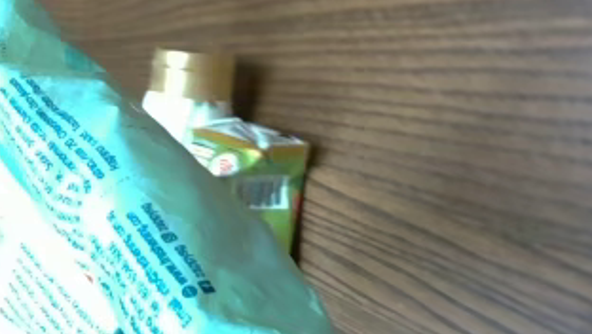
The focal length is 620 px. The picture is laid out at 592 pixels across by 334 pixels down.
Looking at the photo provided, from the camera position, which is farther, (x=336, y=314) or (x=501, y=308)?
(x=336, y=314)

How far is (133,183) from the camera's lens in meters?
0.091

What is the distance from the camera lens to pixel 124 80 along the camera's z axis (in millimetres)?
465

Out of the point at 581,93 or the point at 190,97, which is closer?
the point at 581,93

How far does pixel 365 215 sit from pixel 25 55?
22.5 centimetres

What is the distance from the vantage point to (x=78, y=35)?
0.520 m

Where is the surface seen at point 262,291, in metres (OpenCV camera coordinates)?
(-0.005, 0.017, 0.087)

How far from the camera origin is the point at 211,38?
15.95 inches

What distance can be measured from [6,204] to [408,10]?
0.246m

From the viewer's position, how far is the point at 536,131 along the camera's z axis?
272 mm

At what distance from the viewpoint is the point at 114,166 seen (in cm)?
9.4

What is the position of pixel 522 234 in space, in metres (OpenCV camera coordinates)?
(0.090, 0.027, 0.272)

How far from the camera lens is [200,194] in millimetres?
97

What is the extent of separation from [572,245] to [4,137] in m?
0.223

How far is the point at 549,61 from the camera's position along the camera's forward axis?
0.891 ft

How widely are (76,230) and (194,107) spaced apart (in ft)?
0.812

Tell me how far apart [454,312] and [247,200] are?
0.353ft

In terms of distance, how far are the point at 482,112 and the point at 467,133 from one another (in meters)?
0.011

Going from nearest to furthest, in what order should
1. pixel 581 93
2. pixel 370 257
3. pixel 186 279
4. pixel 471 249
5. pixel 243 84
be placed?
pixel 186 279
pixel 581 93
pixel 471 249
pixel 370 257
pixel 243 84

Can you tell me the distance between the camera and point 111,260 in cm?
8.5

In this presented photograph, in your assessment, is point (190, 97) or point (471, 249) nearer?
point (471, 249)

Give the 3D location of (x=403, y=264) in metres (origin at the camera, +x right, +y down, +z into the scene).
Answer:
(0.048, 0.045, 0.304)

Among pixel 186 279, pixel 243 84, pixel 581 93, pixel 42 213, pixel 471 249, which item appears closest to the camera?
pixel 186 279
